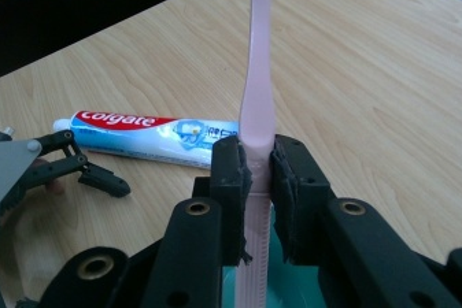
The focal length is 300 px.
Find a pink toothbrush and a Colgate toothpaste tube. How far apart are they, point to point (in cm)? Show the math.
Pink toothbrush: pixel (259, 204), depth: about 9.5 cm
Colgate toothpaste tube: pixel (166, 140), depth: about 26.1 cm
Offset in the image plane: about 6.8 cm
Depth offset = 26.1 - 9.5 = 16.6 cm
Straight-line distance = sqrt(offset in the image plane^2 + depth offset^2) = sqrt(6.8^2 + 16.6^2) = 17.9 cm
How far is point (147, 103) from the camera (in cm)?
32.6
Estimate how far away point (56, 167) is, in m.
0.224
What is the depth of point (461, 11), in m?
0.344
